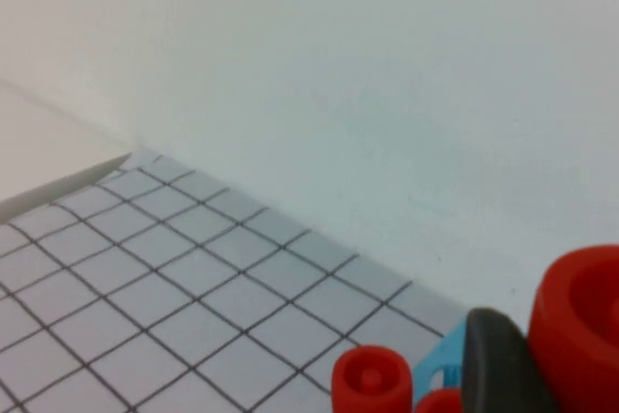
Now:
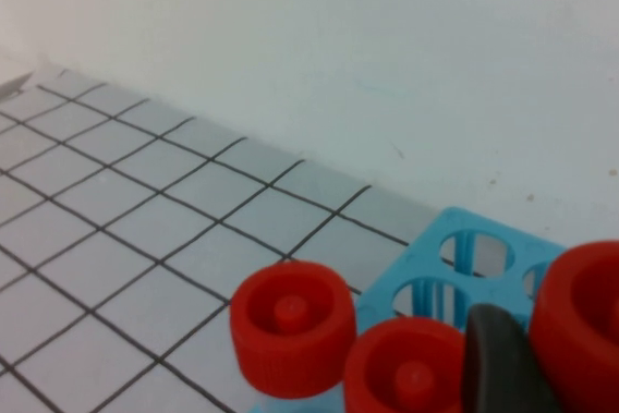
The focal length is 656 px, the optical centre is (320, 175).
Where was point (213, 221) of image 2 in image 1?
[285, 301]
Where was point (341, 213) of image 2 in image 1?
[389, 303]
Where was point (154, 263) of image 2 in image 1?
[240, 332]
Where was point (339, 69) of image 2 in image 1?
[396, 189]
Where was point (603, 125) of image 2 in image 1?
hidden
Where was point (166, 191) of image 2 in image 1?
[247, 271]
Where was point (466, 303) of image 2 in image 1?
hidden
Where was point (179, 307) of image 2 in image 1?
[261, 371]
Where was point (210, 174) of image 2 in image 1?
[282, 260]
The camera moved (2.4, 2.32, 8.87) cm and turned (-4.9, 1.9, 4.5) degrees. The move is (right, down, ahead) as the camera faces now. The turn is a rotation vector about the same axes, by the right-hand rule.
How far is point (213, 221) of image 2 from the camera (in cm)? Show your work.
In image 1: (285, 301)
Lens distortion: small
Corrected for the turn = (285, 301) rotated by (4.9, -1.9, -4.5) degrees = (271, 247)
Parallax in x = 271 - 213 = 58 px
Pixels from centre = 271 - 320 = -49 px
Depth = (focal length * move right - pixels from centre * move ahead) / parallax = (656 * 2.4 - (-49) * 8.87) / 58 = (1574.4 - (-434.63)) / 58 = 2009.03 / 58 = 34.6 cm
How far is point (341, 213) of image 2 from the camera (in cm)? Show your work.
In image 1: (389, 303)
Lens distortion: small
Corrected for the turn = (389, 303) rotated by (4.9, -1.9, -4.5) degrees = (374, 240)
Parallax in x = 374 - 341 = 33 px
Pixels from centre = 374 - 320 = 54 px
Depth = (focal length * move right - pixels from centre * move ahead) / parallax = (656 * 2.4 - 54 * 8.87) / 33 = (1574.4 - 478.98) / 33 = 1095.42 / 33 = 33.2 cm
